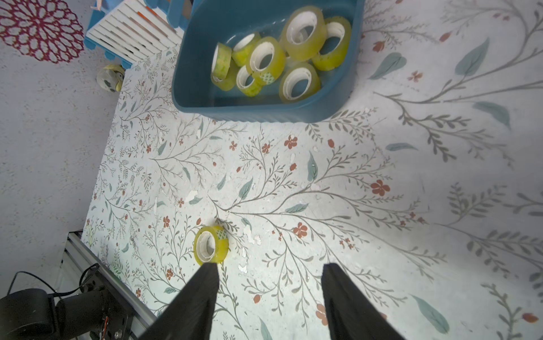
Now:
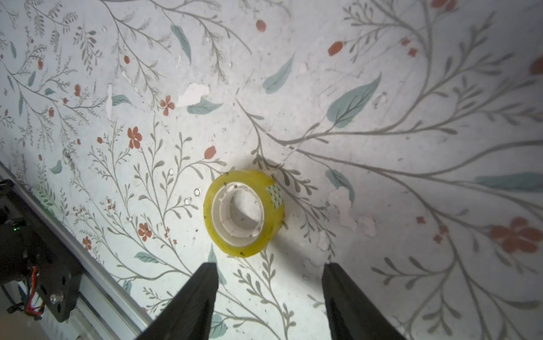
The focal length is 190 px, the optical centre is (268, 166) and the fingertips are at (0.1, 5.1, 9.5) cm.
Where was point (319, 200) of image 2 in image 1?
[240, 233]
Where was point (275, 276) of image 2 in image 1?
[228, 278]
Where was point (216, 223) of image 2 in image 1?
[198, 253]
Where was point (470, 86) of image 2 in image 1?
[277, 176]
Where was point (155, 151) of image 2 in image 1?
[175, 226]
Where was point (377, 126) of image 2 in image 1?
[254, 196]
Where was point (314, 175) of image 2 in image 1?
[237, 222]
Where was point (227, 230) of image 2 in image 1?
[203, 256]
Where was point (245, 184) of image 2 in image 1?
[208, 231]
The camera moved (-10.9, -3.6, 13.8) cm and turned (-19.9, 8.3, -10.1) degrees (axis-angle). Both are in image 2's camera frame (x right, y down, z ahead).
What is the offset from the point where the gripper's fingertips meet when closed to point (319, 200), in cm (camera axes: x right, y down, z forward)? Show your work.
In image 1: (240, 233)
Lens distortion: small
Corrected for the turn = (240, 233) rotated by (19.9, -8.3, 10.1) degrees = (208, 158)
Shift in x = 208 − 319 = -111 px
Pixels from centre = 208 − 268 = -60 px
Depth = (focal length × move right − pixels from centre × move ahead) / shift = (190 × (-10.9) − (-60) × 13.8) / (-111) = (-2071 − (-828)) / (-111) = -1243 / (-111) = 11.2 cm
Right of the camera ≈ 3.0 cm
Down from the camera ≈ 1.8 cm
From the fingertips = (right, down, depth) − fingertips = (3.0, 1.8, 11.2) − (0.1, 5.1, 9.5) = (2.9, -3.3, 1.7) cm
Between the fingers? no
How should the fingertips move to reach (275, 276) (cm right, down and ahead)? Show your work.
In image 1: (228, 278)
Lens distortion: small
Corrected for the turn = (228, 278) rotated by (19.9, -8.3, 10.1) degrees = (193, 195)
Shift in x = 193 − 275 = -82 px
Pixels from centre = 193 − 268 = -75 px
Depth = (focal length × move right − pixels from centre × move ahead) / shift = (190 × (-10.9) − (-75) × 13.8) / (-82) = (-2071 − (-1035)) / (-82) = -1036 / (-82) = 12.6 cm
Right of the camera ≈ 0.5 cm
Down from the camera ≈ 6.7 cm
From the fingertips = (right, down, depth) − fingertips = (0.5, 6.7, 12.6) − (0.1, 5.1, 9.5) = (0.4, 1.6, 3.1) cm
Between the fingers? no
